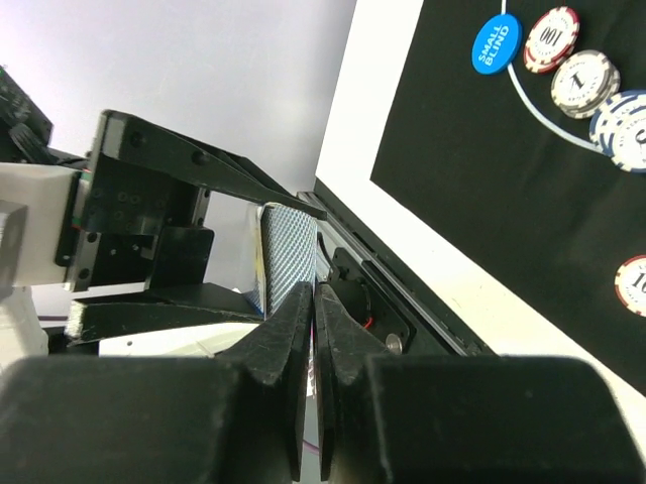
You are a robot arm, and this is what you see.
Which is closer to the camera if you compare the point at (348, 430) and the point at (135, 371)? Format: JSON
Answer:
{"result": "point at (135, 371)"}
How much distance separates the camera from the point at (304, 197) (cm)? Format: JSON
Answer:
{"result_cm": 73.5}
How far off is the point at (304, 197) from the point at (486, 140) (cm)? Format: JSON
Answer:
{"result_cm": 41.0}
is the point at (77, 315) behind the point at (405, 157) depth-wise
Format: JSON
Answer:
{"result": false}
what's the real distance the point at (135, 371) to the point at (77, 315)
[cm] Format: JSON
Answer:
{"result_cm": 19.5}
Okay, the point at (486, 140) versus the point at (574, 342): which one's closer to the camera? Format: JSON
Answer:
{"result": "point at (574, 342)"}
